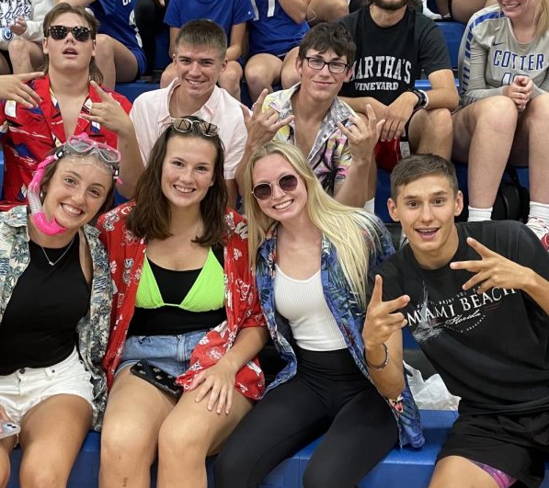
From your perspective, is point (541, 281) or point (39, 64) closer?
point (541, 281)

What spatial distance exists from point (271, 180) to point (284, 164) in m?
0.05

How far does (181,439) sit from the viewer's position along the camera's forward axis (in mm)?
1850

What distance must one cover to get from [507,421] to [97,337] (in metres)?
0.98

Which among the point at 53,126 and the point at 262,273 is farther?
the point at 53,126

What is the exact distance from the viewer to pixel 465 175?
307 centimetres

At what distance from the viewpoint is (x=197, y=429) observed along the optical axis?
6.16 feet

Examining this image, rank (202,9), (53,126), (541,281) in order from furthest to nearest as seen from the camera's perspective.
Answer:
(202,9), (53,126), (541,281)

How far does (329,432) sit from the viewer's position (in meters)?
1.95

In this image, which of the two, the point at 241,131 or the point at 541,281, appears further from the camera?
the point at 241,131

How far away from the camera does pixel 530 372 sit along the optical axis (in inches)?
74.7

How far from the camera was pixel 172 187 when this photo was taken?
6.72ft

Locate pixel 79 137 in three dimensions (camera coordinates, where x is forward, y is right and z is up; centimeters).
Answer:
(195, -46, 25)

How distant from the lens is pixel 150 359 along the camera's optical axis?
2085 millimetres

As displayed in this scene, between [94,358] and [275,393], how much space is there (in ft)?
1.49

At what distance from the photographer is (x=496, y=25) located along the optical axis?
9.33ft

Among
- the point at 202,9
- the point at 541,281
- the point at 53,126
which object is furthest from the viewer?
the point at 202,9

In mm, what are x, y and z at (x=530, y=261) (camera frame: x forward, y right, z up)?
(1865, 571, -39)

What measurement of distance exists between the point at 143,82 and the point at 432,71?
1.38m

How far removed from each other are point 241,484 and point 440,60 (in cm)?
164

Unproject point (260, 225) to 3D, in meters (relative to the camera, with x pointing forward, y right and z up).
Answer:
(2.09, -0.03, 0.05)

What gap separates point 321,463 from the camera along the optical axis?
1.87m

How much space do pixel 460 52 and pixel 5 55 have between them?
6.14ft
